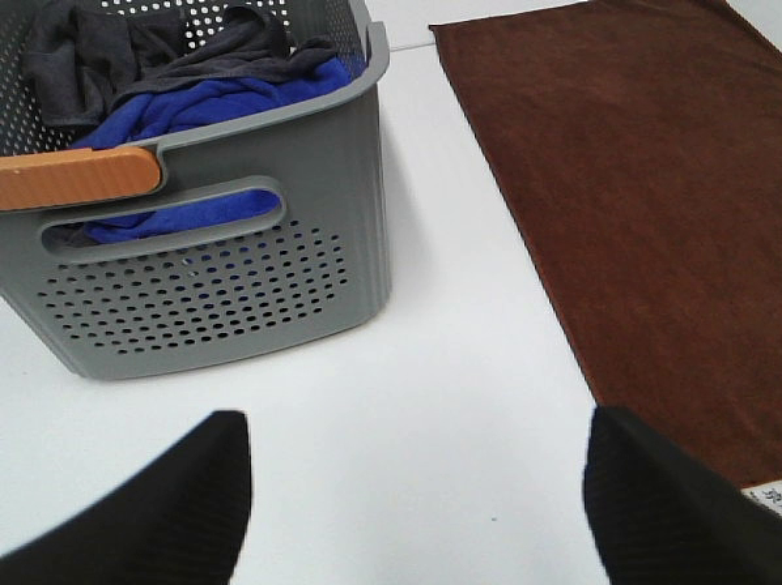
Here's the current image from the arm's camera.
**Question:** Tell the distance of the fingers tips to the orange-trimmed handle at pixel (79, 175).
**Answer:** approximately 24.1 cm

